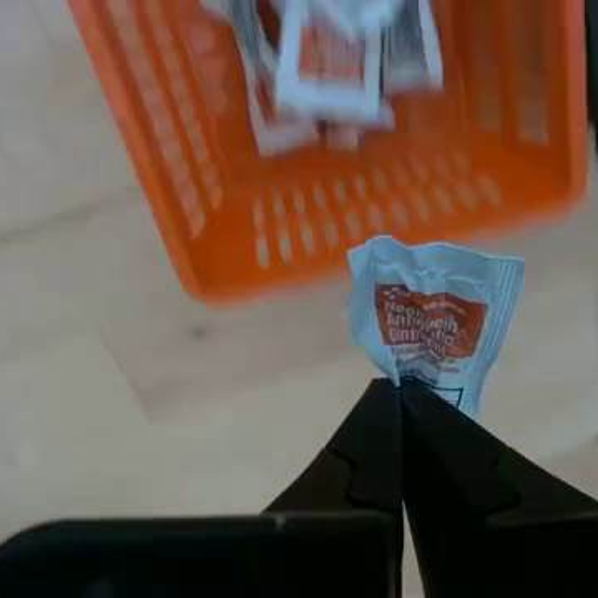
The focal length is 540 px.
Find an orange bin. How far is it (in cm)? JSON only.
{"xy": [477, 168], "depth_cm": 17.0}
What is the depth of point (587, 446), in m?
0.268
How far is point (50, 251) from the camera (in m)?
0.190
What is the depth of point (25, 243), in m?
0.187
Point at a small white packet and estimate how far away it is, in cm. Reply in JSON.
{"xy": [411, 35], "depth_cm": 16.5}
